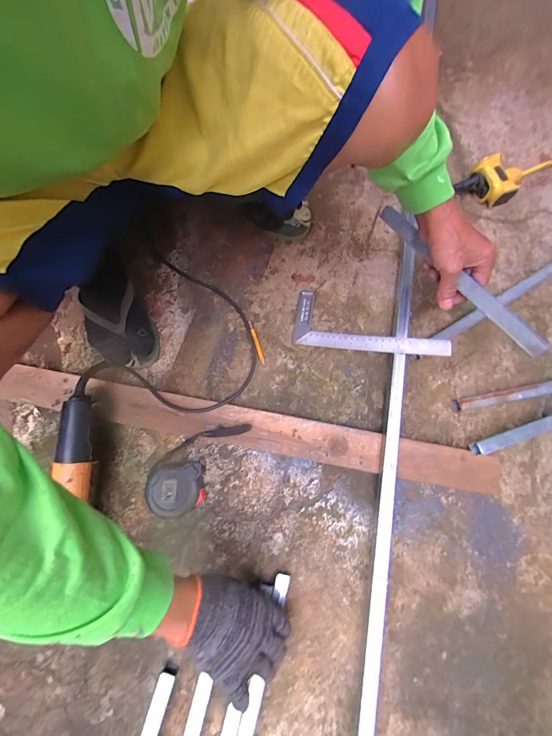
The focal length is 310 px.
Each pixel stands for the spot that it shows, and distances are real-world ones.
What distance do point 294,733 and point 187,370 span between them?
0.527 m

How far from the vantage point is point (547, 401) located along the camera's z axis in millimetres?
505

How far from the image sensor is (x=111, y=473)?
1.607ft

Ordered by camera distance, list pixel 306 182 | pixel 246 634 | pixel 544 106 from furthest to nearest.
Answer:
pixel 544 106 > pixel 246 634 > pixel 306 182

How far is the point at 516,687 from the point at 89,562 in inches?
22.56

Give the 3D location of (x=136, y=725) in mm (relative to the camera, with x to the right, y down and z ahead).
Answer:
(-188, 480, 411)

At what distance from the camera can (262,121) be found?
0.879 ft

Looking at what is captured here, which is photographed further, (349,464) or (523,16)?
(523,16)

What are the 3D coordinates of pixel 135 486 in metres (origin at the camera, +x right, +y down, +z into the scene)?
(-0.223, 0.189, 0.487)

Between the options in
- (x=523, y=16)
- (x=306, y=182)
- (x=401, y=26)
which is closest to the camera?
(x=401, y=26)

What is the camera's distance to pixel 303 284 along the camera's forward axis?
0.566 metres

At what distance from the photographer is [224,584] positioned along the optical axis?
36.8cm

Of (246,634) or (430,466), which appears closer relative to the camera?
(246,634)

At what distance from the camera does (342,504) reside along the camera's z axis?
1.555 feet

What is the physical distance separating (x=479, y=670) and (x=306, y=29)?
2.427 feet

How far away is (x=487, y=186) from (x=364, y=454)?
1.781 ft

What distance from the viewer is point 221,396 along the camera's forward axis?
0.516 meters

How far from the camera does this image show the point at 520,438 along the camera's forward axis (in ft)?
1.515

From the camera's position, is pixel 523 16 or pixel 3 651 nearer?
pixel 3 651

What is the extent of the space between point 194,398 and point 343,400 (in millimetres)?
249

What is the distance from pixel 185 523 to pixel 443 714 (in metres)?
0.428

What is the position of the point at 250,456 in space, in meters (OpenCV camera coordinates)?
(-0.042, 0.143, 0.494)

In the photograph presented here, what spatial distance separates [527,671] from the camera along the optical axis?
41.9cm
